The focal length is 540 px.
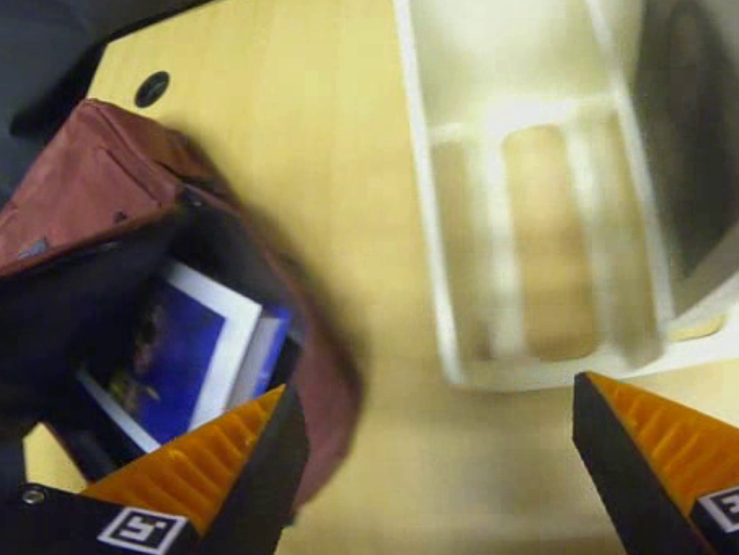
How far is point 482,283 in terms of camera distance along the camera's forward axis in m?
0.332

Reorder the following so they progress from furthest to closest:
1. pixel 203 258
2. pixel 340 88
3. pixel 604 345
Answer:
pixel 340 88
pixel 203 258
pixel 604 345

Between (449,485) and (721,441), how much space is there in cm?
26.5

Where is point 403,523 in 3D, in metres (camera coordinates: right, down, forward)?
(0.019, 0.202, 0.338)

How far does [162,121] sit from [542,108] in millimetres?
405

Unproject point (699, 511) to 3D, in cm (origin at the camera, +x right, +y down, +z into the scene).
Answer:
(5.6, 5.2, 7.2)

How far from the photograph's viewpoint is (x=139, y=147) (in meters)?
0.363

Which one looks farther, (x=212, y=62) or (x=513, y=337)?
(x=212, y=62)

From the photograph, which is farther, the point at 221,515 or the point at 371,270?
the point at 371,270

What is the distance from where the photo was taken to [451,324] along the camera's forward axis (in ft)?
0.711

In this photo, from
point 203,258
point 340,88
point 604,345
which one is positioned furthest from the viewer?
point 340,88

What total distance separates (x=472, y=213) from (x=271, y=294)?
0.146 metres

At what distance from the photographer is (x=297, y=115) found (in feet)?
1.476

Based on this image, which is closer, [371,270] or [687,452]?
[687,452]

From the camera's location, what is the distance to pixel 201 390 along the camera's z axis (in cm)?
33.8

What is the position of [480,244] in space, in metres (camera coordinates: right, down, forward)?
(0.073, -0.024, 0.339)

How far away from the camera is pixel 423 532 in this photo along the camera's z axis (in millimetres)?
332

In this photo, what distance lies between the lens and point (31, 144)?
612 mm

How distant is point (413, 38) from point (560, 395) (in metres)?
0.255

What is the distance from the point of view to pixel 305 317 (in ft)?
1.092

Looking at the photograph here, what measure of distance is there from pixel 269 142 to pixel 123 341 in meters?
0.236

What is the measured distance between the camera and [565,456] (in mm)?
308

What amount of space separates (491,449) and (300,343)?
0.483 ft
